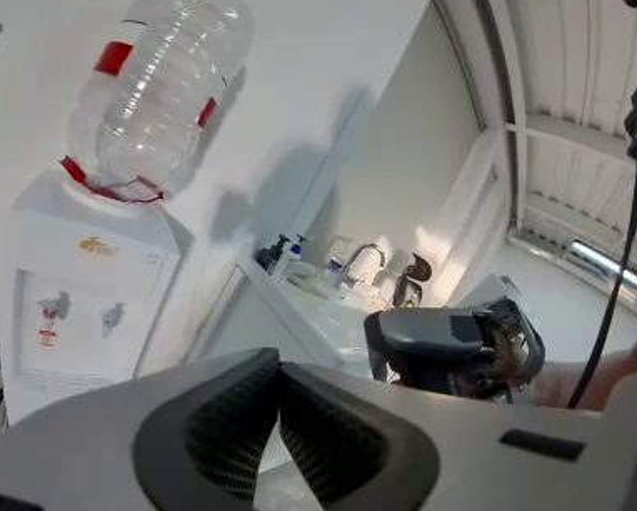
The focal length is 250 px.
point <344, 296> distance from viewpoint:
118 centimetres
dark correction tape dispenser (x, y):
dark correction tape dispenser not visible
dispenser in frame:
YES
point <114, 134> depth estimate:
30 centimetres
